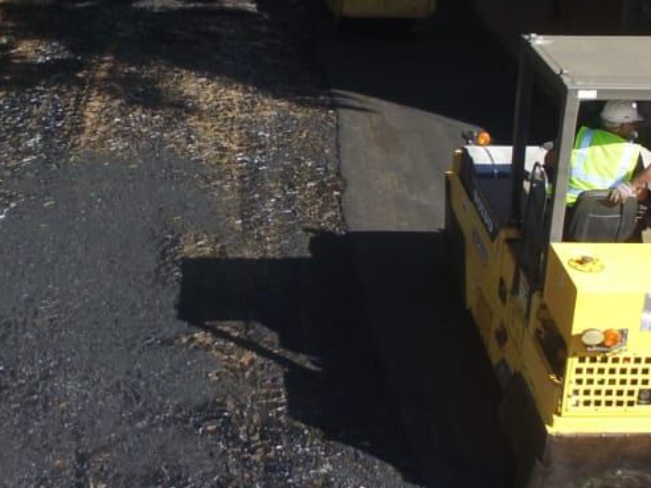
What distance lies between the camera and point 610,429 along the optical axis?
6.56 m

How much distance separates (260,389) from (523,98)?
2.51 meters

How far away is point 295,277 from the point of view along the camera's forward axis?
966cm

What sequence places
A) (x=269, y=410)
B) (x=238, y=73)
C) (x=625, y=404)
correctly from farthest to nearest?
(x=238, y=73) > (x=269, y=410) > (x=625, y=404)

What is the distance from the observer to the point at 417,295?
9.44m

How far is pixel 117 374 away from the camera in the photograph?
8.18 m

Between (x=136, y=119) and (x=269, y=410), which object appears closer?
(x=269, y=410)

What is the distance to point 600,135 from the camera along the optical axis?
7103 mm

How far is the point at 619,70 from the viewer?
697cm

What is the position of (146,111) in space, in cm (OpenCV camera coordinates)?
(-196, -144, 1328)

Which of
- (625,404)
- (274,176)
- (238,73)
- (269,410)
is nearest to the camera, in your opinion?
(625,404)

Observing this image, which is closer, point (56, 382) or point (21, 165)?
point (56, 382)

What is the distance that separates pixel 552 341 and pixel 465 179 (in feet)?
8.44

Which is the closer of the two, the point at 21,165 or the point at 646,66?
the point at 646,66

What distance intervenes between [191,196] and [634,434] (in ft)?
18.0

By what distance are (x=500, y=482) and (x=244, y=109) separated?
7.06 m

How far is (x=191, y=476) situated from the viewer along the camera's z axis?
7202 millimetres

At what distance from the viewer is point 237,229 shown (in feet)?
34.3

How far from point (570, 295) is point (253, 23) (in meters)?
11.5

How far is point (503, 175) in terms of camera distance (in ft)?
29.2

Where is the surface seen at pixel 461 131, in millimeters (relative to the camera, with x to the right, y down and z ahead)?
(1393, -1178, 13021)

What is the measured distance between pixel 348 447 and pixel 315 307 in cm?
183

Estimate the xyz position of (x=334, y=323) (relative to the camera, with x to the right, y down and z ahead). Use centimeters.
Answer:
(5, 57, 901)
